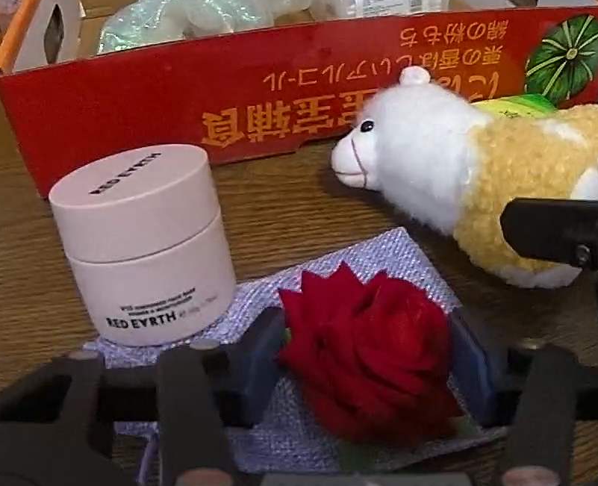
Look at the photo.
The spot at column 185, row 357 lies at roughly 4.0 inches from the camera.
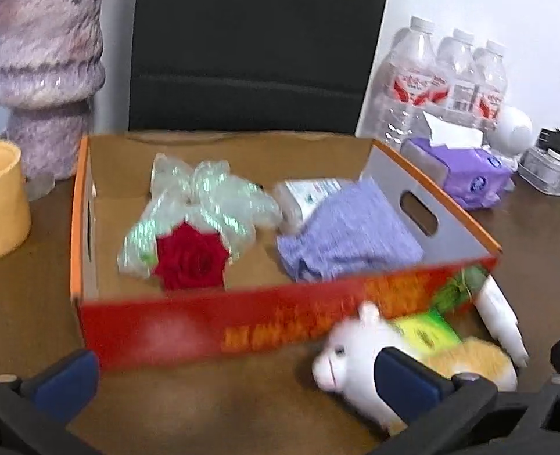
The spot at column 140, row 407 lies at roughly 9.6 inches from the camera.
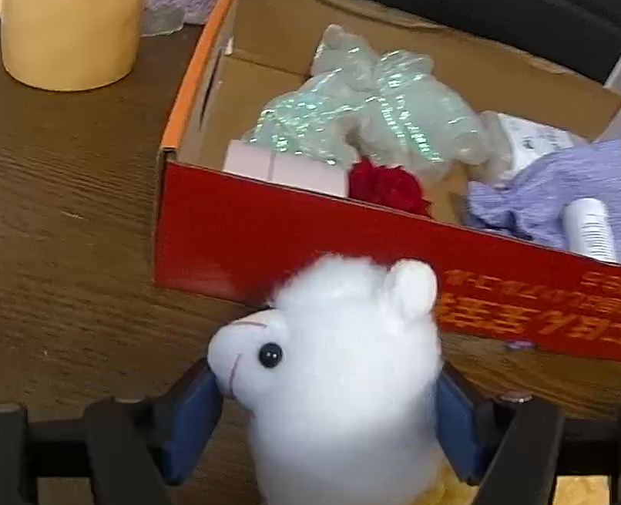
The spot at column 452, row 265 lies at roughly 9.1 inches from the camera.
